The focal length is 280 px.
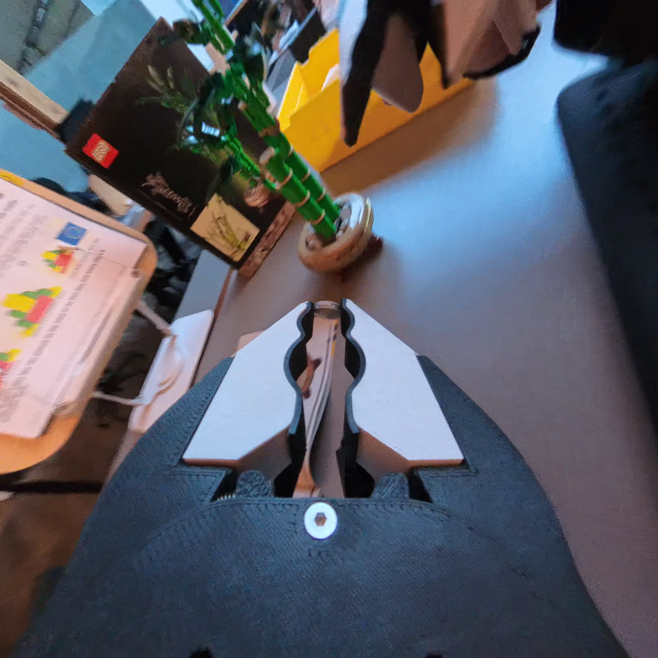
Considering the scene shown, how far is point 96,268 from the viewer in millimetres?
380

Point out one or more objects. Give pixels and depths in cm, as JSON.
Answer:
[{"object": "lego bamboo plant", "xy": [303, 189], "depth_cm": 26.4}, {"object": "dark lego box", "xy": [160, 156], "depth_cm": 35.3}, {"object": "black mat", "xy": [612, 178], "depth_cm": 19.8}, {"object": "round tan pot", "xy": [336, 245], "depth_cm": 29.3}]

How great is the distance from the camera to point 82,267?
14.69 inches

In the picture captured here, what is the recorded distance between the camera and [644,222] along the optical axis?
0.574ft

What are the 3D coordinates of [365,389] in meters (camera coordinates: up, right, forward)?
(-0.018, 0.011, 0.083)

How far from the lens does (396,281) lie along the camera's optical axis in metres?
0.30

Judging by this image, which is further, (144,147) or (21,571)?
(21,571)

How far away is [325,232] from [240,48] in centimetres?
15.4

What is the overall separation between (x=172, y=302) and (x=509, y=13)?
259.9 cm

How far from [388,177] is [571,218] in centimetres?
23.0

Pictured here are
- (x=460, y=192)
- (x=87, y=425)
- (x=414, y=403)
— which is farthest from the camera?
(x=87, y=425)

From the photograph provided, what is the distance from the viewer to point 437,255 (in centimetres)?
28.0

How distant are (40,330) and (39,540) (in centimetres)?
319.0

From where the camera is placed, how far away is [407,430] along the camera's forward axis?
0.07m

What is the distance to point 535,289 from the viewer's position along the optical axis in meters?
0.21

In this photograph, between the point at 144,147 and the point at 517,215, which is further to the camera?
the point at 144,147

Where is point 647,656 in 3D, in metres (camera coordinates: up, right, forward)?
(-0.146, 0.142, 0.123)

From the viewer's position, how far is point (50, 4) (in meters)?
3.42
